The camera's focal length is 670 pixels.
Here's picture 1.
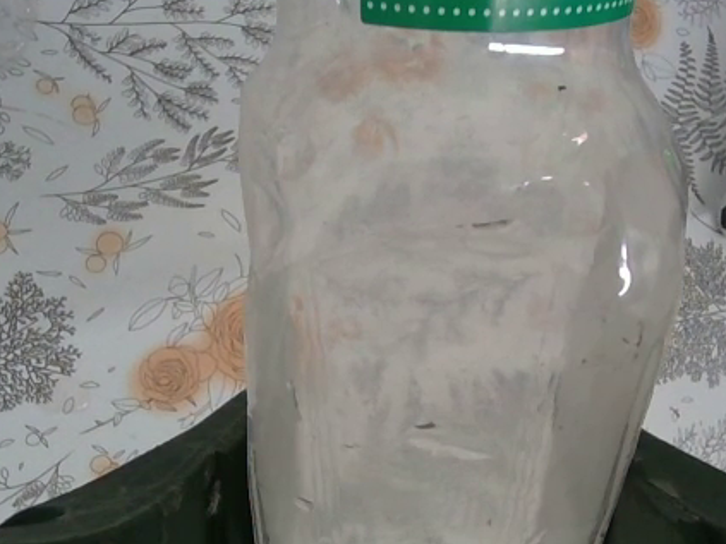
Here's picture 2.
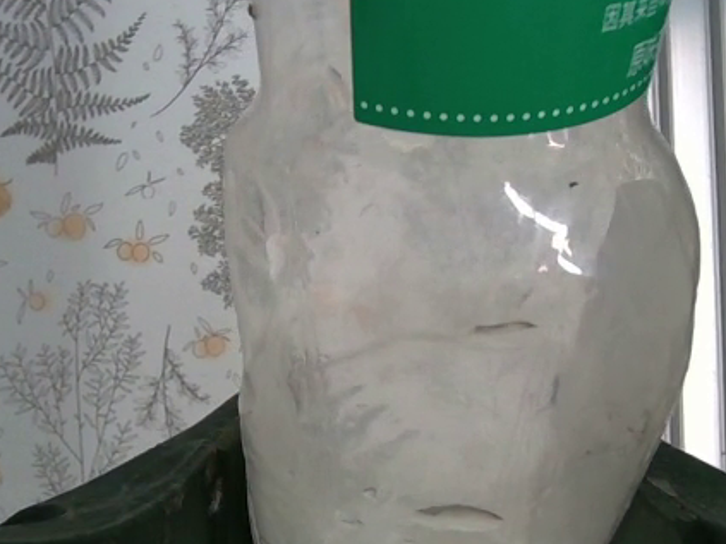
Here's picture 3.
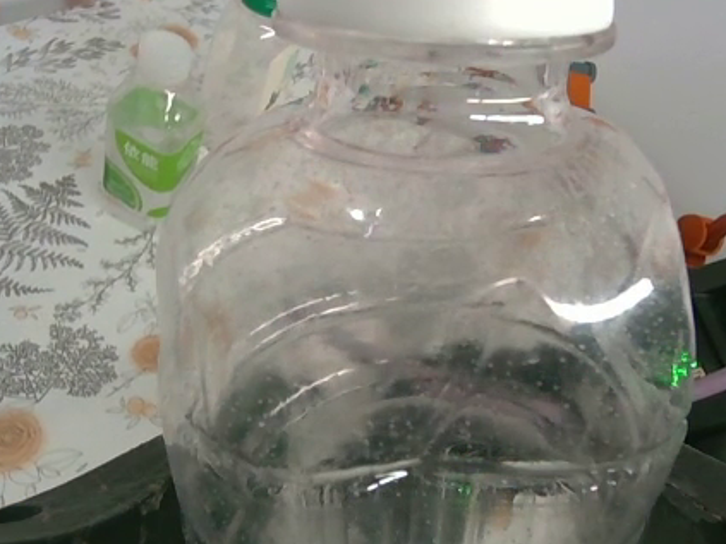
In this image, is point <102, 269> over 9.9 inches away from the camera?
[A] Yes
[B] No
A
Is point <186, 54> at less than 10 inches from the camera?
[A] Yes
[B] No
B
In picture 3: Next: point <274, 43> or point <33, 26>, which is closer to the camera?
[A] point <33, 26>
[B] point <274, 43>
B
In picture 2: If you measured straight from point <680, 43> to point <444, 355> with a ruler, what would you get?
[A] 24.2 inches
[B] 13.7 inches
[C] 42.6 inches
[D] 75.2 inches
B
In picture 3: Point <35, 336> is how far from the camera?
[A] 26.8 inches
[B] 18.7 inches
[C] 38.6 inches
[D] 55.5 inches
B
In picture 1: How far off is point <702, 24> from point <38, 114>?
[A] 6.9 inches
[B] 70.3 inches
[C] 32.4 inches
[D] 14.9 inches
D
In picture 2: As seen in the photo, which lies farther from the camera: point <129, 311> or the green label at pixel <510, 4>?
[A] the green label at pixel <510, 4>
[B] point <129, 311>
B
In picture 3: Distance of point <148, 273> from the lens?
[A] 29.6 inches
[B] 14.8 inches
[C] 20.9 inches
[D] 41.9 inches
C
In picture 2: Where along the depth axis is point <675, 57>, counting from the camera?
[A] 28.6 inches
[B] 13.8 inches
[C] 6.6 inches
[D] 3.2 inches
B
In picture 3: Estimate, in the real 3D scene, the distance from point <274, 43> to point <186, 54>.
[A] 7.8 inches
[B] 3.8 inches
B
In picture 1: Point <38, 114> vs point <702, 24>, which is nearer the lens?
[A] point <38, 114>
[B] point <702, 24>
A
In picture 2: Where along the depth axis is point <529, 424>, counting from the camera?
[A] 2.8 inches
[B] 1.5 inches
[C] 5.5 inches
A
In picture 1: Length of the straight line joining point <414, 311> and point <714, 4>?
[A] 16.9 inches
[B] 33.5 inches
A
